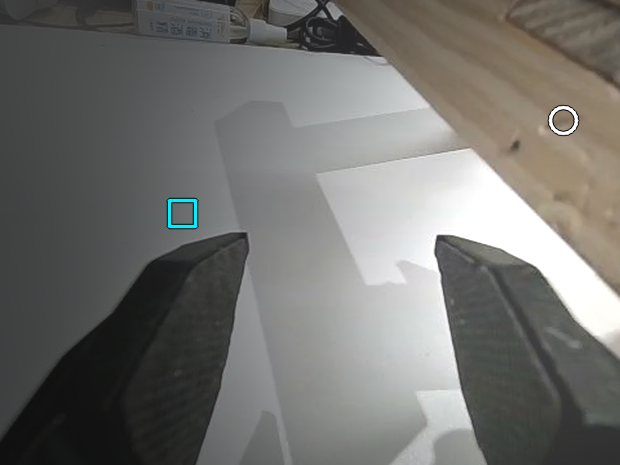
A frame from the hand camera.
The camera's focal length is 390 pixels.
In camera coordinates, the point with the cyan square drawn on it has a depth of 24 centimetres.
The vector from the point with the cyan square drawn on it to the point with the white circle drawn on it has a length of 20 centimetres.
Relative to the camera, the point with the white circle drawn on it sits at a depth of 8 centimetres.
